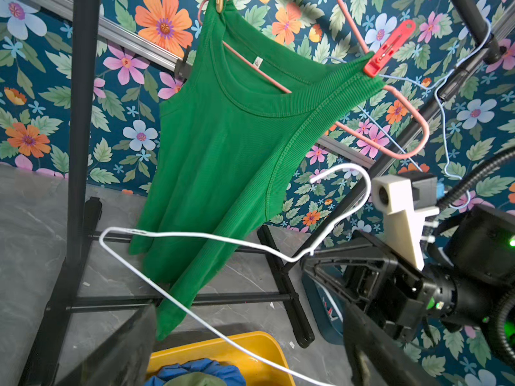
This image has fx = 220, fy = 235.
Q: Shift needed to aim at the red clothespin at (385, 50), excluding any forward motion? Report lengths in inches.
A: 4.9 in right, 4.3 in up
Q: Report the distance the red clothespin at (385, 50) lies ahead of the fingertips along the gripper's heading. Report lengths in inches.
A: 6.8 in
